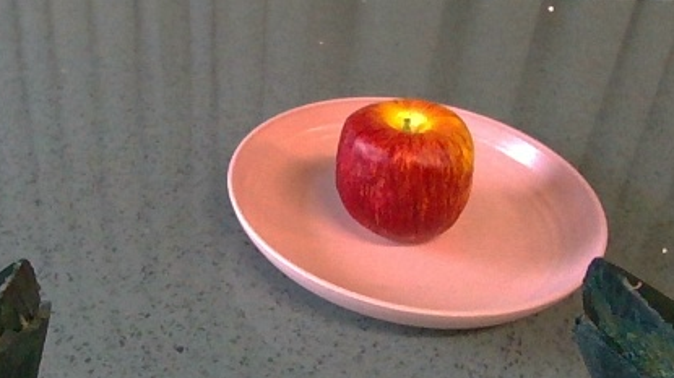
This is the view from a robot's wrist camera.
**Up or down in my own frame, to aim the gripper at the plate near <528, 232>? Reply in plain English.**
It's down.

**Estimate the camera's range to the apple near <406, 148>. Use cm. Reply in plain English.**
Approximately 30.4 centimetres.

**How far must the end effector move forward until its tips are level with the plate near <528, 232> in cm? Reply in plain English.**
Around 19.4 centimetres to go.

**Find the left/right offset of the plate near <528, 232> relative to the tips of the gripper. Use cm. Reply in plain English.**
About 14.4 centimetres to the right, I think.

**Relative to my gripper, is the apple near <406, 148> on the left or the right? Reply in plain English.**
From what I can see, right.

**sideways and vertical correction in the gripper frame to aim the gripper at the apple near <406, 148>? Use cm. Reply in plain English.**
Move the gripper 6.9 centimetres to the right and 8.9 centimetres down.

